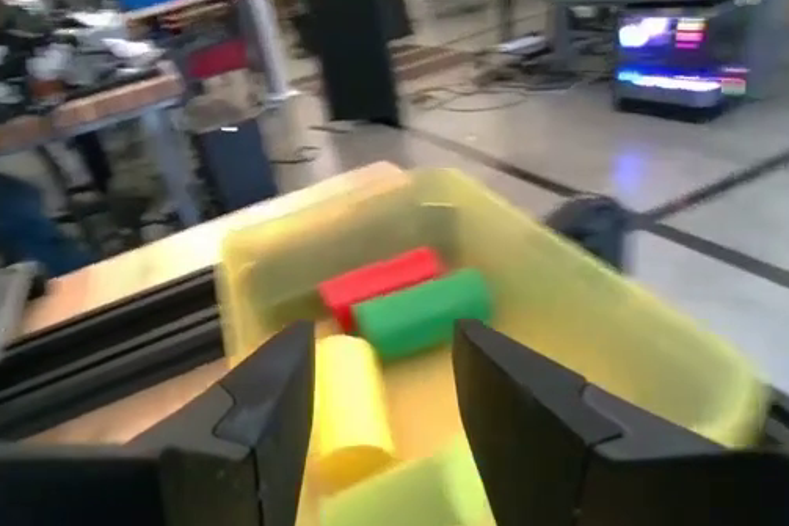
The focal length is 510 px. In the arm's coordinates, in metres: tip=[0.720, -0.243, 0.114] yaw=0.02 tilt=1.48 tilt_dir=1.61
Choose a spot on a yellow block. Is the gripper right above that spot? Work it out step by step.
Yellow block: at (352, 407)
Going straight down, the gripper lands at: (414, 499)
Offset right in the image ≈ -0.018 m
Offset up in the image ≈ 0.056 m
Image right, in the arm's axes = (cos(yaw), sin(yaw)) = (cos(0.02), sin(0.02)) = (1.000, 0.020)
Image up, in the arm's axes = (-sin(yaw), cos(yaw)) = (-0.020, 1.000)
Move = offset right × image right + offset up × image up = -0.018 × (1.000, 0.020) + 0.056 × (-0.020, 1.000) = (-0.019, 0.056) m
New position = tip + move = (0.720, -0.243) + (-0.019, 0.056) = (0.701, -0.187) m
Length of the move = √((-0.019)² + 0.056²) = 0.059 m
Lined up (within 0.02 m)? 0.059 ≥ 0.02, so no
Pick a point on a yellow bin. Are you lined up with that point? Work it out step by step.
Yellow bin: at (615, 333)
Going straight down, the gripper lands at: (414, 499)
Offset right in the image ≈ 0.074 m
Offset up in the image ≈ 0.048 m
Image right, in the arm's axes = (cos(yaw), sin(yaw)) = (cos(0.02), sin(0.02)) = (1.000, 0.020)
Image up, in the arm's axes = (-sin(yaw), cos(yaw)) = (-0.020, 1.000)
Move = offset right × image right + offset up × image up = 0.074 × (1.000, 0.020) + 0.048 × (-0.020, 1.000) = (0.073, 0.049) m
New position = tip + move = (0.720, -0.243) + (0.073, 0.049) = (0.793, -0.194) m
Length of the move = √(0.073² + 0.049²) = 0.088 m
Lined up (within 0.02 m)? 0.088 ≥ 0.02, so no
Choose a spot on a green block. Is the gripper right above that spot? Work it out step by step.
Green block: at (419, 313)
Going straight down, the gripper lands at: (414, 499)
Offset right in the image ≈ 0.016 m
Offset up in the image ≈ 0.110 m
Image right, in the arm's axes = (cos(yaw), sin(yaw)) = (cos(0.02), sin(0.02)) = (1.000, 0.020)
Image up, in the arm's axes = (-sin(yaw), cos(yaw)) = (-0.020, 1.000)
Move = offset right × image right + offset up × image up = 0.016 × (1.000, 0.020) + 0.110 × (-0.020, 1.000) = (0.014, 0.110) m
New position = tip + move = (0.720, -0.243) + (0.014, 0.110) = (0.734, -0.133) m
Length of the move = √(0.014² + 0.110²) = 0.111 m
Lined up (within 0.02 m)? 0.111 ≥ 0.02, so no
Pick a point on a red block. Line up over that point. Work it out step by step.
Red block: at (378, 281)
Going straight down, the gripper lands at: (414, 499)
Offset right in the image ≈ 0.001 m
Offset up in the image ≈ 0.139 m
Image right, in the arm's axes = (cos(yaw), sin(yaw)) = (cos(0.02), sin(0.02)) = (1.000, 0.020)
Image up, in the arm's axes = (-sin(yaw), cos(yaw)) = (-0.020, 1.000)
Move = offset right × image right + offset up × image up = 0.001 × (1.000, 0.020) + 0.139 × (-0.020, 1.000) = (-0.002, 0.139) m
New position = tip + move = (0.720, -0.243) + (-0.002, 0.139) = (0.718, -0.104) m
Length of the move = √((-0.002)² + 0.139²) = 0.139 m
Lined up to begin with (within 0.02 m)? 0.139 ≥ 0.02, so no
